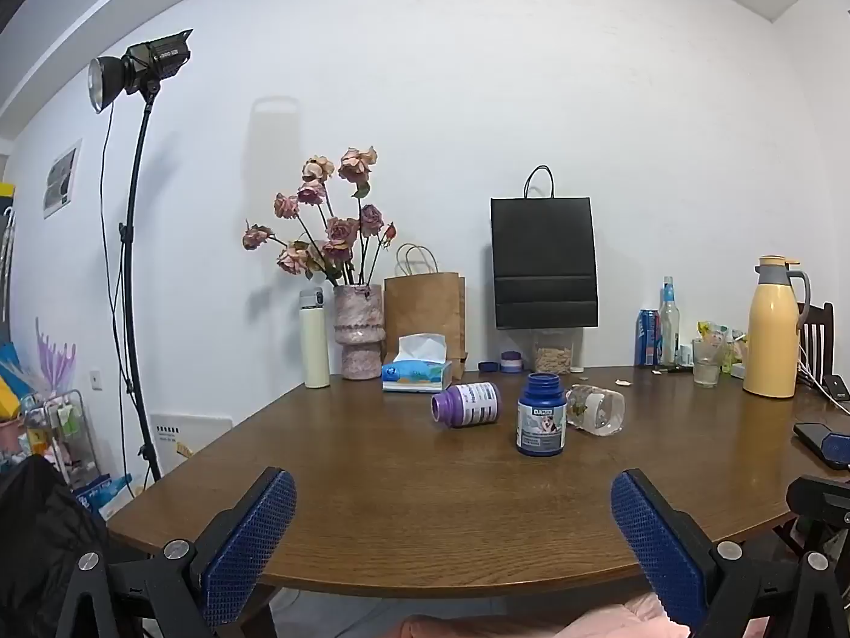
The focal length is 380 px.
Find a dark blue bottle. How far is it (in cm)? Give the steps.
Pixel: (541, 415)
Endpoints: (540, 457), (543, 372)
Span in the image = √((543 − 540)² + (457 − 372)²) = 85 px
Actual span ≈ 10.5 cm
Distance = focal length × actual span / span in the image = 380 × 10.5 / 85 = 46.9 cm
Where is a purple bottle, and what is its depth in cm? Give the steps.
Pixel: (466, 404)
Endpoints: (431, 408), (498, 402)
Span in the image = √((498 − 431)² + (408 − 402)²) = 67 px
Actual span ≈ 10.1 cm
Distance = focal length × actual span / span in the image = 380 × 10.1 / 67 = 57.3 cm
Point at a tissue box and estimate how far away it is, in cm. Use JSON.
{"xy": [417, 370], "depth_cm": 77.4}
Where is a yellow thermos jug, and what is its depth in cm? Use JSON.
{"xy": [770, 327], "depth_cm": 57.0}
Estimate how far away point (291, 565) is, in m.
0.246
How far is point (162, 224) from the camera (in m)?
0.941
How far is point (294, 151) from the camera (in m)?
0.911
